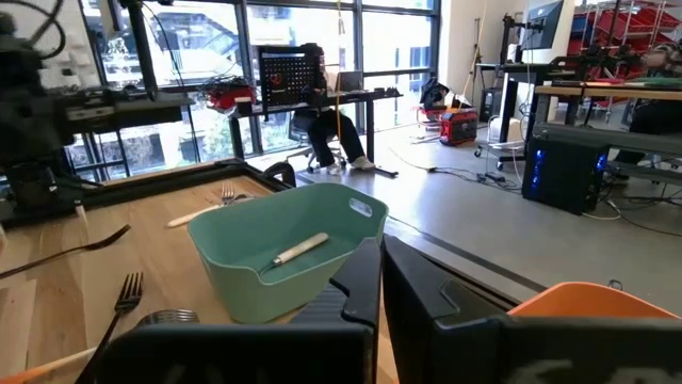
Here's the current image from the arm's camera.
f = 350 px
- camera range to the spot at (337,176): 3.53 m
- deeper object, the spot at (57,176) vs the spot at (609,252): The spot at (609,252)
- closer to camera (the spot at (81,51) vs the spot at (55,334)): The spot at (55,334)
